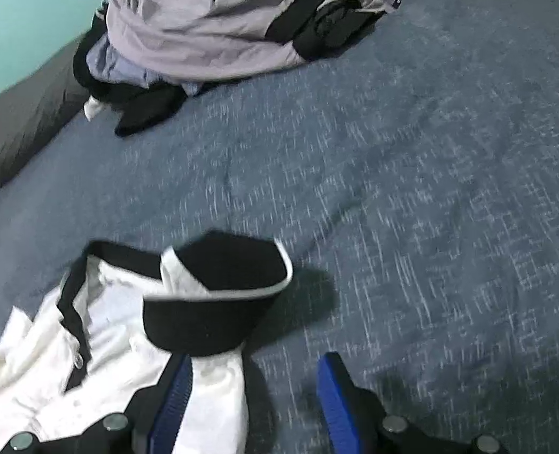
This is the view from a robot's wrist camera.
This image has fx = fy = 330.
Prompt: Estimate depth: the surface at column 513, row 217. Reply in plain English.
Response: Somewhere near 18.2 centimetres.

Prompt: I'm trying to figure out how much farther back the surface at column 43, row 274 is than the surface at column 440, row 76. Any idea? Reply in plain English.
Response: About 8.1 centimetres further away.

Prompt: How far does the surface at column 66, row 286 lie from the point of view of this shot? Reply in plain English.
Response: About 26.7 centimetres.

Prompt: What is the distance between the camera and the surface at column 24, row 255? Reply in plain English.
Response: About 44.2 centimetres.

